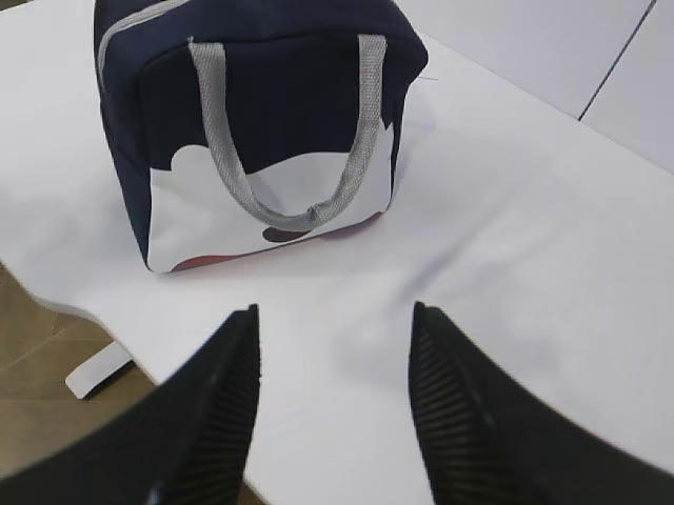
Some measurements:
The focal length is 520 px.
Tell me whether the handle is left or right of the end effector.

left

Tell me whether the bag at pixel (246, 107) is left or right of the end effector.

left

depth from camera for the handle

11.9 in

What's the remaining forward stroke to the bag?

9.4 in

As seen by the hand camera, should the hand move up or down to line up on the handle?

up

What vertical correction in the tool frame aligns the tool tip with the bag?

0.4 in up

